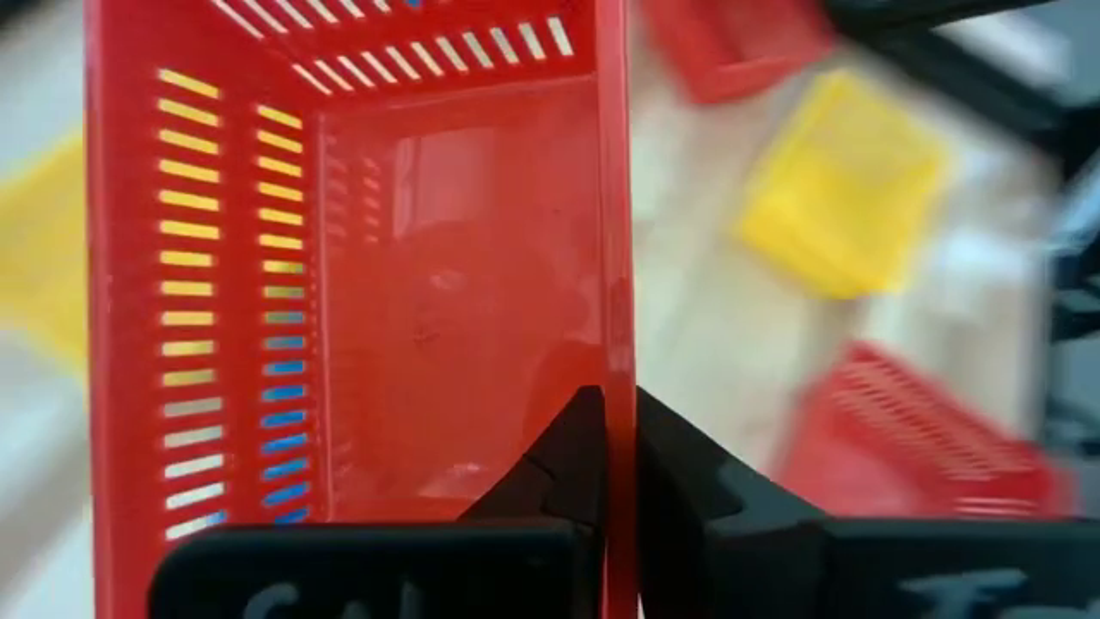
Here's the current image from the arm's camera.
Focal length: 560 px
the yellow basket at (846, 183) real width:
5.4in
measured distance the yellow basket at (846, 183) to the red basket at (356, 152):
16.6in
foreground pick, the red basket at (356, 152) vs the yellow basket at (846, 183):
the red basket
